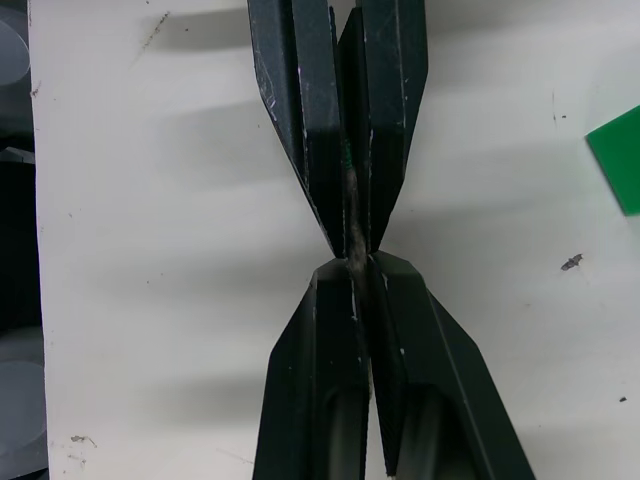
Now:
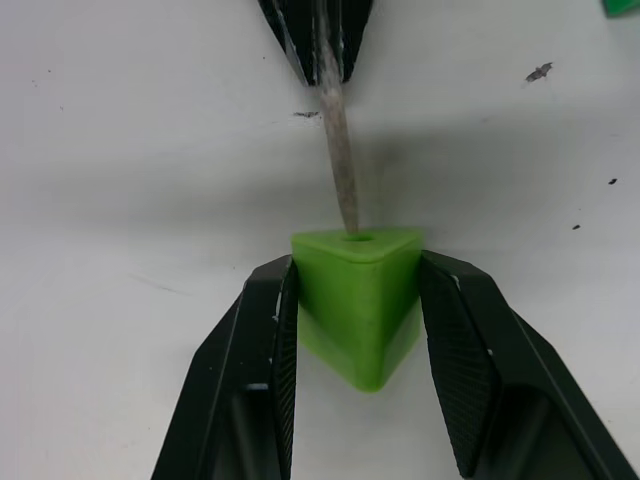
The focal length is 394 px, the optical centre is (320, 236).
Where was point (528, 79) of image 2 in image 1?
[563, 268]
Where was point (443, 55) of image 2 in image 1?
[489, 250]
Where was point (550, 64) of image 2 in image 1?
[581, 255]
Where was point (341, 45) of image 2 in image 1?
moved
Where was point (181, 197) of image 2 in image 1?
hidden
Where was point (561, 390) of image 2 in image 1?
on the gripper
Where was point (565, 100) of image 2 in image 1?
[597, 283]
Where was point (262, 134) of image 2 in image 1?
hidden
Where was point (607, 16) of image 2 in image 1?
[624, 214]
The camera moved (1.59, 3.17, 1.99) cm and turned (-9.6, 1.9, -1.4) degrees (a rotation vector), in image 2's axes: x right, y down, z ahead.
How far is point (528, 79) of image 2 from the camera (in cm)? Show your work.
Match in image 1: (563, 268)
Lens distortion: small
Corrected for the turn = (563, 268) rotated by (9.6, -1.9, 1.4) degrees = (545, 208)
Parallax in y = 208 − 79 = 129 px
Pixels from centre = 208 − 236 = -28 px
Depth = (focal length × move down − pixels from centre × move ahead) ÷ parallax = (394 × 3.17 − (-28) × 1.99) ÷ 129 = (1248.98 − (-55.72)) ÷ 129 = 1304.7 ÷ 129 = 10.1 cm
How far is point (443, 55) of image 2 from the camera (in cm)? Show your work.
Match in image 1: (489, 250)
Lens distortion: small
Corrected for the turn = (489, 250) rotated by (9.6, -1.9, 1.4) degrees = (475, 188)
Parallax in y = 188 − 55 = 133 px
Pixels from centre = 188 − 236 = -48 px
Depth = (focal length × move down − pixels from centre × move ahead) ÷ parallax = (394 × 3.17 − (-48) × 1.99) ÷ 133 = (1248.98 − (-95.52)) ÷ 133 = 1344.5 ÷ 133 = 10.1 cm
